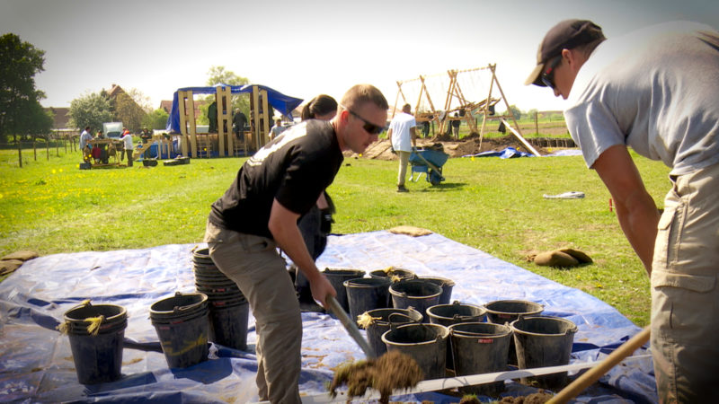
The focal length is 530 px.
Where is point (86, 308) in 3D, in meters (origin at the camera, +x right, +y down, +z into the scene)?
(-2.11, 0.82, 4.08)

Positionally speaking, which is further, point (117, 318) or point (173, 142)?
point (173, 142)

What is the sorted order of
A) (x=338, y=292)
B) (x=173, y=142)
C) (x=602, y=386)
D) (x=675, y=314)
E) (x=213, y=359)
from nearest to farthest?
1. (x=675, y=314)
2. (x=602, y=386)
3. (x=213, y=359)
4. (x=338, y=292)
5. (x=173, y=142)

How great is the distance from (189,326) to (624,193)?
126 inches

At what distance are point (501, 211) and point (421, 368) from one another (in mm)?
7273

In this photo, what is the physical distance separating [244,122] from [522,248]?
78.7 feet

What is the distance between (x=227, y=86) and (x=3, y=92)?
12266 mm

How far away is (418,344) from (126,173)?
19.3 metres

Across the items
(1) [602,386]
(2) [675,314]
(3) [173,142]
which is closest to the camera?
(2) [675,314]

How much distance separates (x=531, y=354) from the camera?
368 cm

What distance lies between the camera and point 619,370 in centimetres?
365

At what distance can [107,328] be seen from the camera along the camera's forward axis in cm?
384

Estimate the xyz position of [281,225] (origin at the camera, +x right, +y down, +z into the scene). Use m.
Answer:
(-0.39, 0.12, 2.66)

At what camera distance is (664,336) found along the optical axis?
199cm

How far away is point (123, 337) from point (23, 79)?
15.2 meters

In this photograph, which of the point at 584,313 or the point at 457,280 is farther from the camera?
the point at 457,280

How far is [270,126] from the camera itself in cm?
3059

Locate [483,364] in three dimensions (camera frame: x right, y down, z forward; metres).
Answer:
(0.85, 1.11, 3.60)

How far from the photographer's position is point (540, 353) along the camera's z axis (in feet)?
12.0

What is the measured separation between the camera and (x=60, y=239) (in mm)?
8695

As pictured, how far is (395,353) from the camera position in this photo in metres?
3.05

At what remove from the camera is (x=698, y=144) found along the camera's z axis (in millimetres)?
1898

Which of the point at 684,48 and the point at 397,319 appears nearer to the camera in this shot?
the point at 684,48
